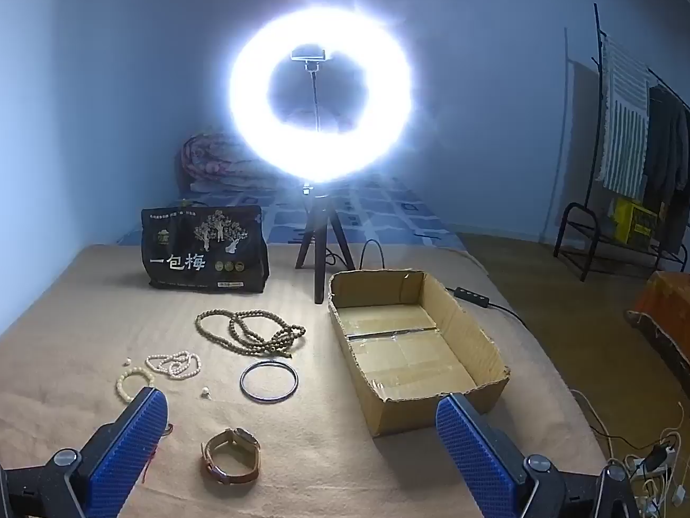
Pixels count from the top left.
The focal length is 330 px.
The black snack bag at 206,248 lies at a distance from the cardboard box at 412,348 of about 0.384 m.
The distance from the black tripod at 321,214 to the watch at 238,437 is 0.380 m.
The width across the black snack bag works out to 0.149 m.
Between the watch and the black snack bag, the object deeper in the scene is the black snack bag.
